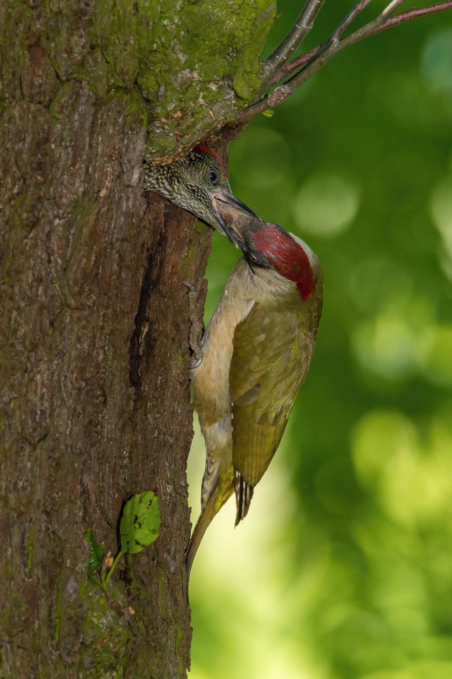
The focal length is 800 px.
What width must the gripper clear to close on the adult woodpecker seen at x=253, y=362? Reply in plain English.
roughly 89 millimeters
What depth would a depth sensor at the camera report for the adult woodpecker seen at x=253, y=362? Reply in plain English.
Close to 665 millimeters.
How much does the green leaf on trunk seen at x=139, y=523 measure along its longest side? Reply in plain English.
That's around 42 millimeters.
